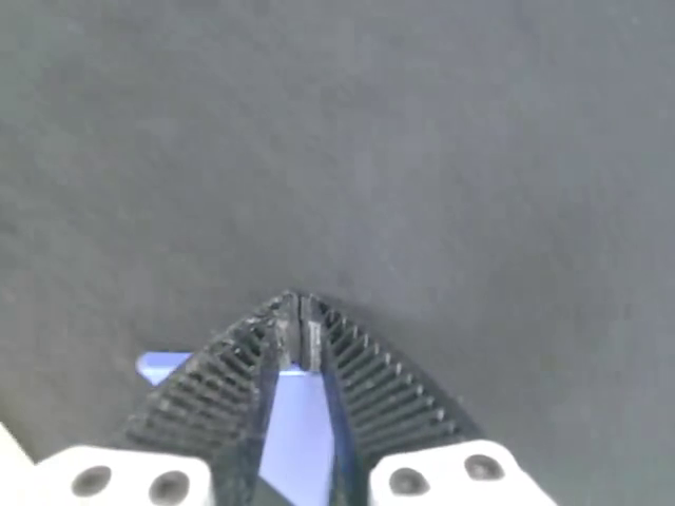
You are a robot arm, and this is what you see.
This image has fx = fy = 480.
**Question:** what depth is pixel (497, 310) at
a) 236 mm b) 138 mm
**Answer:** b) 138 mm

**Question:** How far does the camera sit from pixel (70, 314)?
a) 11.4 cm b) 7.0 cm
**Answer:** a) 11.4 cm

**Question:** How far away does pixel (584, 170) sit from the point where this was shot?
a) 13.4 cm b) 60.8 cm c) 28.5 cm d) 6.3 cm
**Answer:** a) 13.4 cm

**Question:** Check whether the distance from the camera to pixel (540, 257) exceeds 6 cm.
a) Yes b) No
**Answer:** a) Yes

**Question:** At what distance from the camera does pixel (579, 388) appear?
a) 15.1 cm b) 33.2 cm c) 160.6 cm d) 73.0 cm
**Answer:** a) 15.1 cm

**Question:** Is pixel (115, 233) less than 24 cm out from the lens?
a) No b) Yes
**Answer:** b) Yes

